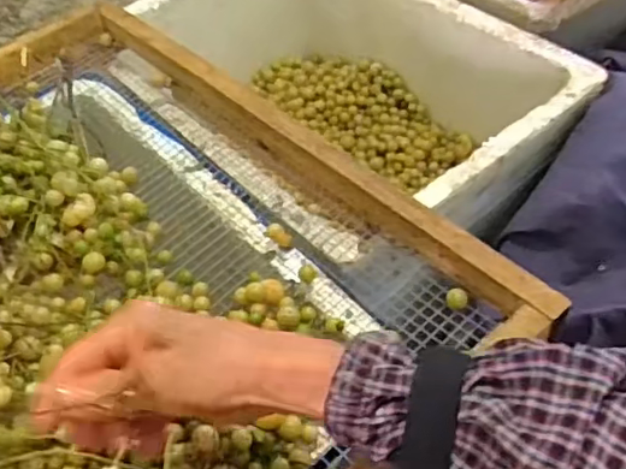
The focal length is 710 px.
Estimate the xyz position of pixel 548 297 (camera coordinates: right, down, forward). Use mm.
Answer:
(158, 42, 483)

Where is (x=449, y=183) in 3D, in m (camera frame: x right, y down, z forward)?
(0.121, -0.045, 0.631)

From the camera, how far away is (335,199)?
23.50 inches

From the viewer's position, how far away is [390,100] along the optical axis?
98.7 centimetres

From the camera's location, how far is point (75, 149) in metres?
0.588

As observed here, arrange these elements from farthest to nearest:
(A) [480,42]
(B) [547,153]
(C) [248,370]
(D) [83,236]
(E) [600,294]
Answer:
(A) [480,42]
(B) [547,153]
(E) [600,294]
(D) [83,236]
(C) [248,370]

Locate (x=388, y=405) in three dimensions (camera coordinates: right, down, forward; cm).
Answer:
(3.4, 7.7, 32.2)

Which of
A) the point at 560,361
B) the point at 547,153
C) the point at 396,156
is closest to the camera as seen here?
the point at 560,361

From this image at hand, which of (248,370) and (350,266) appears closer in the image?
(248,370)

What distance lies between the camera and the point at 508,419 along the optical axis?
29.7cm

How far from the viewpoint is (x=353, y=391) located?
327 millimetres

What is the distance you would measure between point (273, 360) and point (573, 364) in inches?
5.41

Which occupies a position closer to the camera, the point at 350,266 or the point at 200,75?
the point at 350,266

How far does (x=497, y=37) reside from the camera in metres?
0.806

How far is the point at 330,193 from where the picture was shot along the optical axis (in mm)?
598

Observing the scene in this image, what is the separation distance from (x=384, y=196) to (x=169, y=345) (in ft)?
0.818

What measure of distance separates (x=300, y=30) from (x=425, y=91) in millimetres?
294

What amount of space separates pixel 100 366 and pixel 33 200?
25.8 cm

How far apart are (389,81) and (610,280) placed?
17.86 inches

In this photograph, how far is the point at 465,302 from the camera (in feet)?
1.691

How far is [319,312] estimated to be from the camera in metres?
0.524

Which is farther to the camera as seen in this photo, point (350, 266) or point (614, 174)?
point (614, 174)

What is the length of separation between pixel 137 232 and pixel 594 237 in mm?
404
